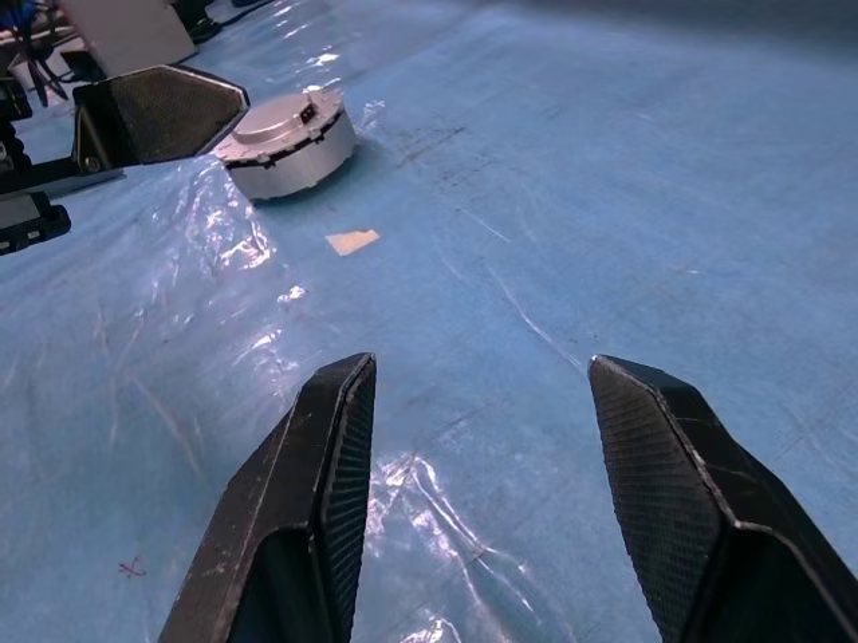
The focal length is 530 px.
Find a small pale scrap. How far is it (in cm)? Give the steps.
Location: (353, 243)
Opposite edges: (333, 246), (379, 237)
Size in pixels = √((379 - 333)² + (246 - 237)²) = 47 px
True size ≈ 2.7 cm
Depth = focal length × true size / size in pixels = 530 × 2.7 / 47 = 30.4 cm
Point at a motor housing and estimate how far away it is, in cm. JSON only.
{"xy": [284, 141], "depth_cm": 32.8}
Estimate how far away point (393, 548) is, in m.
0.166
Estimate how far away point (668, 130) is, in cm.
28.3
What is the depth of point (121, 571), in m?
0.186
